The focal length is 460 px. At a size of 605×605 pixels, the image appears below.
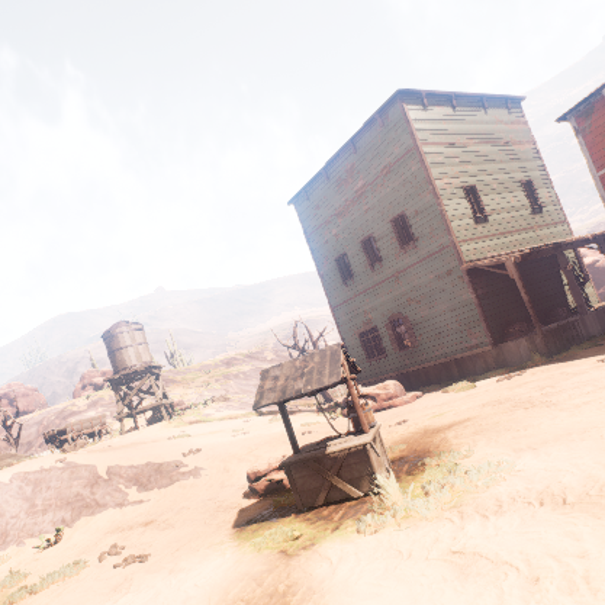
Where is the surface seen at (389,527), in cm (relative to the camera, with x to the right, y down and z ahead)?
(102, 267, 531)

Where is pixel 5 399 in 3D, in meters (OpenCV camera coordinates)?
(-34.13, 11.20, 49.86)

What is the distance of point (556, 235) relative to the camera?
21.8m

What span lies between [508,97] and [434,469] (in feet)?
69.0

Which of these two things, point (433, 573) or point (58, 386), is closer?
point (433, 573)

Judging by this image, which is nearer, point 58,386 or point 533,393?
point 533,393

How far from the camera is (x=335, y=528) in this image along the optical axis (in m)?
5.87

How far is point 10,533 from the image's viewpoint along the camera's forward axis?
11.7 m

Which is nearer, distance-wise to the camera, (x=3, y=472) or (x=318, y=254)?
(x=3, y=472)

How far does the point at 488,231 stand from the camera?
63.2 ft

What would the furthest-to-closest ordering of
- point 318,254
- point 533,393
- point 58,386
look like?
point 58,386 > point 318,254 > point 533,393

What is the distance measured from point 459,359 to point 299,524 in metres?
13.8

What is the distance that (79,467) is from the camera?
13.9 metres

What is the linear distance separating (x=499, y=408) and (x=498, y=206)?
12.3 metres

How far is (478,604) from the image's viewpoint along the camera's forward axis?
3271 millimetres

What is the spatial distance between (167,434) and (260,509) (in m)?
15.8

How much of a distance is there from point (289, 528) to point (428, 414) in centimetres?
766

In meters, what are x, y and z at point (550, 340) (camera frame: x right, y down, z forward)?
(8.08, 1.34, 15.87)

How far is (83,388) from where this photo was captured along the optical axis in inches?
1867

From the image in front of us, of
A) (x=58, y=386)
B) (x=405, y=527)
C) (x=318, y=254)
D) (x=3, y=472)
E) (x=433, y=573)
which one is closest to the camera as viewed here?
(x=433, y=573)

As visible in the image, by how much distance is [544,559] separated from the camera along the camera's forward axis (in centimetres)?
360

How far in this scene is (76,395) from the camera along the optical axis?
156 feet

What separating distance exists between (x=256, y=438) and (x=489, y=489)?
11.7 meters
